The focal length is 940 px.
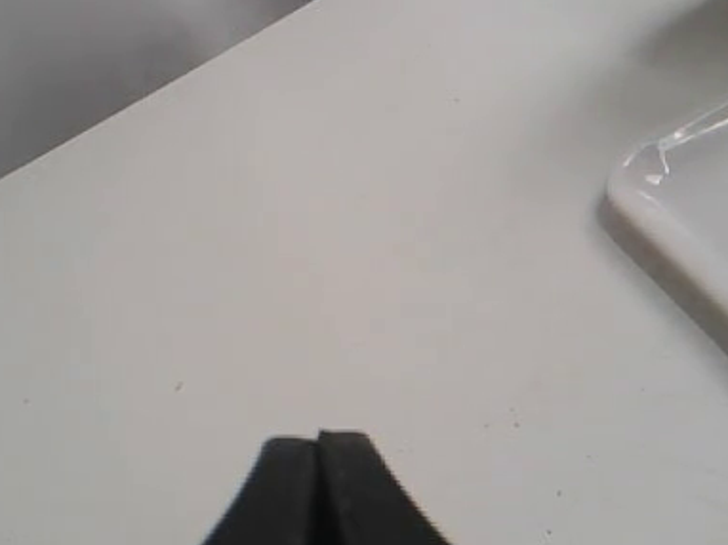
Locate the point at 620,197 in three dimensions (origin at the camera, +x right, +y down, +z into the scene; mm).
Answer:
(97, -29, 367)

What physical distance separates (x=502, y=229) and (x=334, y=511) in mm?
304

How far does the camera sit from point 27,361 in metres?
0.457

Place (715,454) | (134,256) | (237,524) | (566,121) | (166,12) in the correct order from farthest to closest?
(166,12)
(134,256)
(566,121)
(715,454)
(237,524)

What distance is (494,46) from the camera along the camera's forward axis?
50.4 cm

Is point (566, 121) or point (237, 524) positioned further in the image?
point (566, 121)

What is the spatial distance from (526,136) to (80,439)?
0.240m

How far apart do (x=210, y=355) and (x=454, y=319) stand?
11.2 cm

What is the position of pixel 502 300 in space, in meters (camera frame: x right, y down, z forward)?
(0.052, 0.011, 0.361)

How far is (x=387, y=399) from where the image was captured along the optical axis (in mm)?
347

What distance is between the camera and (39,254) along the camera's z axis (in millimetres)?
528

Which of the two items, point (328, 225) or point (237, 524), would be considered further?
point (328, 225)

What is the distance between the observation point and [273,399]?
371 millimetres

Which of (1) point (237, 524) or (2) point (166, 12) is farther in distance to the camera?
(2) point (166, 12)

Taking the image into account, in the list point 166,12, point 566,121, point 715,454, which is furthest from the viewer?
point 166,12

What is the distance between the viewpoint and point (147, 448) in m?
0.380

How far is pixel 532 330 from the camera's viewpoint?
344 mm

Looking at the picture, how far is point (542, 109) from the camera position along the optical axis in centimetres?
44.4

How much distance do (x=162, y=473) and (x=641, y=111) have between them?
25.2 cm

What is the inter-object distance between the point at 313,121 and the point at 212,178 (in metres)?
0.065

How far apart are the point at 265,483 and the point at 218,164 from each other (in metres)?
0.441

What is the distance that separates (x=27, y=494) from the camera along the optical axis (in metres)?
0.388

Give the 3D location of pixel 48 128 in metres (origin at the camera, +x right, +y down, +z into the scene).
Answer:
(-0.228, -0.104, 0.669)
